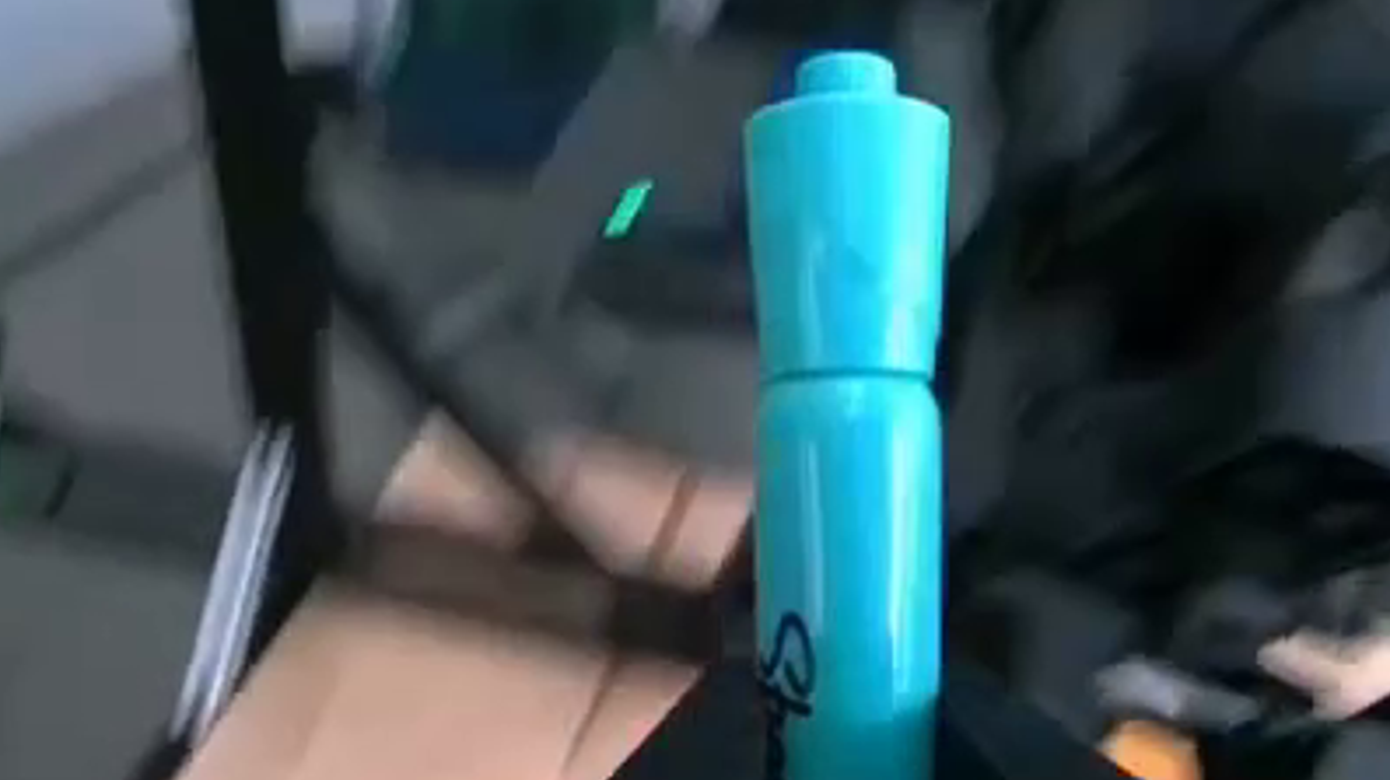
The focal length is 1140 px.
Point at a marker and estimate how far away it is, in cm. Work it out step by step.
Location: (849, 376)
Endpoints: (758, 596), (940, 596)
Size in pixels = 940 − 758 = 182 px
Physical size ≈ 1.5 cm
Depth = focal length × physical size ÷ size in pixels = 1140 × 1.5 ÷ 182 = 9.4 cm
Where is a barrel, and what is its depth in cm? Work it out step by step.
Location: (838, 683)
Endpoints: (759, 596), (941, 596)
Size in pixels = 941 − 759 = 182 px
Physical size ≈ 1.5 cm
Depth = focal length × physical size ÷ size in pixels = 1140 × 1.5 ÷ 182 = 9.4 cm
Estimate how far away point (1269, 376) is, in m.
0.21
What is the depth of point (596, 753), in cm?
62.8
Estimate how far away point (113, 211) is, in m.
2.93
